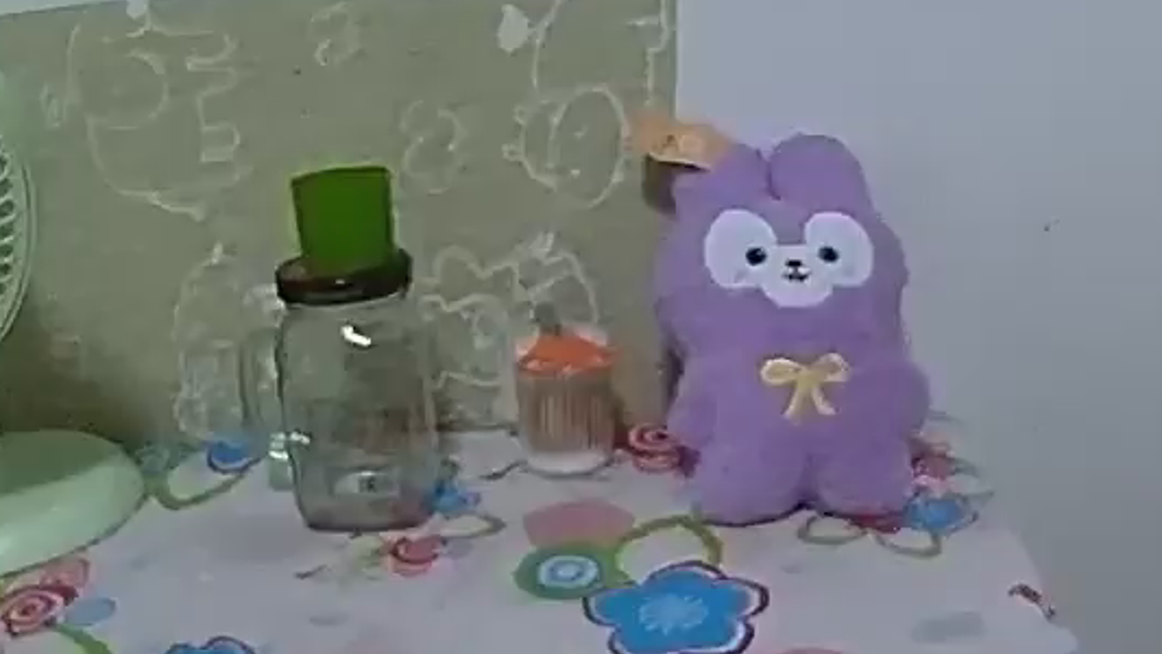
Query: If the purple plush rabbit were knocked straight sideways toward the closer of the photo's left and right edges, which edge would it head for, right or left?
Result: right
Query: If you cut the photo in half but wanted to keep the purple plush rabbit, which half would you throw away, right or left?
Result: left
